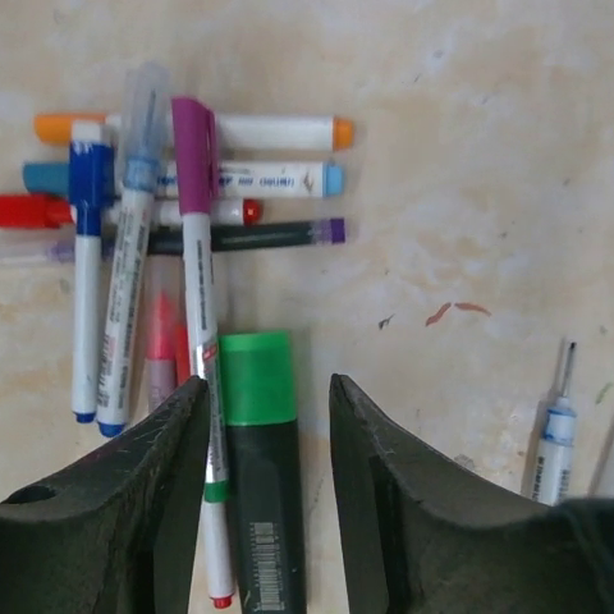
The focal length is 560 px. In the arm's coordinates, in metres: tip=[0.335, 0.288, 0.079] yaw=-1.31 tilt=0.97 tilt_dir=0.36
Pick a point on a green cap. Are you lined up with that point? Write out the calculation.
Green cap: at (256, 357)
Spot straight below the gripper: (292, 381)
Offset right in the picture ≈ -0.012 m
Offset up in the picture ≈ 0.008 m
Picture right, in the arm's axes = (cos(yaw), sin(yaw)) = (cos(-1.31), sin(-1.31)) = (0.258, -0.966)
Picture up, in the arm's axes = (-sin(yaw), cos(yaw)) = (0.966, 0.258)
Move = offset right · picture right + offset up · picture up = -0.012 · (0.258, -0.966) + 0.008 · (0.966, 0.258) = (0.005, 0.014) m
New position = tip + move = (0.335, 0.288) + (0.005, 0.014) = (0.340, 0.302) m
Length of the move = √(0.005² + 0.014²) = 0.015 m
Lined up (within 0.02 m)? 0.015 < 0.02, so yes
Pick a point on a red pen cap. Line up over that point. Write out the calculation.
Red pen cap: at (15, 210)
Spot straight below the gripper: (292, 381)
Offset right in the picture ≈ -0.106 m
Offset up in the picture ≈ 0.064 m
Picture right, in the arm's axes = (cos(yaw), sin(yaw)) = (cos(-1.31), sin(-1.31)) = (0.258, -0.966)
Picture up, in the arm's axes = (-sin(yaw), cos(yaw)) = (0.966, 0.258)
Move = offset right · picture right + offset up · picture up = -0.106 · (0.258, -0.966) + 0.064 · (0.966, 0.258) = (0.034, 0.119) m
New position = tip + move = (0.335, 0.288) + (0.034, 0.119) = (0.369, 0.407) m
Length of the move = √(0.034² + 0.119²) = 0.124 m
Already lined up (within 0.02 m)? 0.124 ≥ 0.02, so no
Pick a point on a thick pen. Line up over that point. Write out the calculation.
Thick pen: at (192, 118)
Spot straight below the gripper: (292, 381)
Offset right in the picture ≈ -0.033 m
Offset up in the picture ≈ 0.091 m
Picture right, in the arm's axes = (cos(yaw), sin(yaw)) = (cos(-1.31), sin(-1.31)) = (0.258, -0.966)
Picture up, in the arm's axes = (-sin(yaw), cos(yaw)) = (0.966, 0.258)
Move = offset right · picture right + offset up · picture up = -0.033 · (0.258, -0.966) + 0.091 · (0.966, 0.258) = (0.079, 0.055) m
New position = tip + move = (0.335, 0.288) + (0.079, 0.055) = (0.414, 0.343) m
Length of the move = √(0.079² + 0.055²) = 0.096 m
Already lined up (within 0.02 m)? 0.096 ≥ 0.02, so no
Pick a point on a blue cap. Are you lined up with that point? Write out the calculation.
Blue cap: at (331, 172)
Spot straight below the gripper: (292, 381)
Offset right in the picture ≈ 0.015 m
Offset up in the picture ≈ 0.074 m
Picture right, in the arm's axes = (cos(yaw), sin(yaw)) = (cos(-1.31), sin(-1.31)) = (0.258, -0.966)
Picture up, in the arm's axes = (-sin(yaw), cos(yaw)) = (0.966, 0.258)
Move = offset right · picture right + offset up · picture up = 0.015 · (0.258, -0.966) + 0.074 · (0.966, 0.258) = (0.075, 0.005) m
New position = tip + move = (0.335, 0.288) + (0.075, 0.005) = (0.410, 0.293) m
Length of the move = √(0.075² + 0.005²) = 0.075 m
Lined up (within 0.02 m)? 0.075 ≥ 0.02, so no
